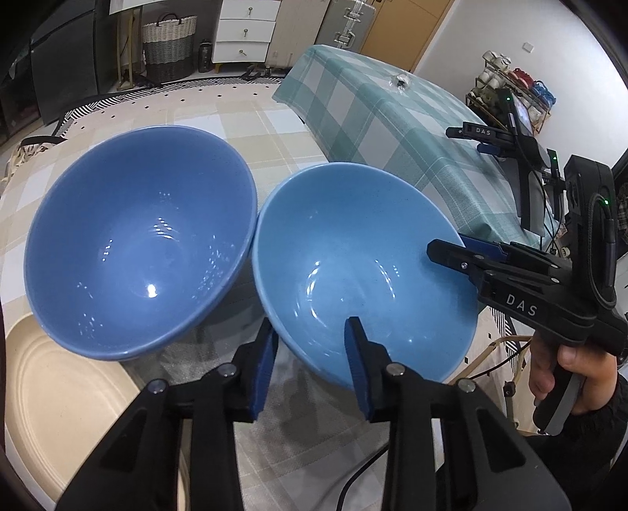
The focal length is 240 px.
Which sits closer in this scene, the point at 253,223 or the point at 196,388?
the point at 196,388

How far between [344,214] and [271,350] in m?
0.128

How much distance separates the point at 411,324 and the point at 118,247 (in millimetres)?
245

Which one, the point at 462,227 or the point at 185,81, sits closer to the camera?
the point at 462,227

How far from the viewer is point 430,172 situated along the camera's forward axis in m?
0.265

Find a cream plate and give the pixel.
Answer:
[59,393]

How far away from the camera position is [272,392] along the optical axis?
0.164m

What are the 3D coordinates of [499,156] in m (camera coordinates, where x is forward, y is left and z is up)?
(0.274, -0.304, 0.168)

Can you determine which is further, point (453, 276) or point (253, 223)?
point (453, 276)

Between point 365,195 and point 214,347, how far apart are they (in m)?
0.171

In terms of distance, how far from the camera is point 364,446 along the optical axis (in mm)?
156

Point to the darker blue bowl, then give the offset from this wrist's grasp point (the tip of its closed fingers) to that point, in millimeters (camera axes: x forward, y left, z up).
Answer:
(137, 240), offset (31, 144, 52)

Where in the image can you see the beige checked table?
(275, 130)

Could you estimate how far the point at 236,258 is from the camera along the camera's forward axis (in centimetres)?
11.4

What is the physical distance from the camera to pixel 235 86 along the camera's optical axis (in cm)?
104.8

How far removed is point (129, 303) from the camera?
0.461ft

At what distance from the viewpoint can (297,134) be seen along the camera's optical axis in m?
0.322

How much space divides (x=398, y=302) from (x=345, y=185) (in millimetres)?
103

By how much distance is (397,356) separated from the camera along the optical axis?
0.154 meters

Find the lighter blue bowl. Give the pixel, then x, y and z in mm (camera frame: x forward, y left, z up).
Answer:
[361, 271], at (195, -41, -9)

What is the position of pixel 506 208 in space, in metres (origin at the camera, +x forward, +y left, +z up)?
(0.262, -0.285, 0.076)
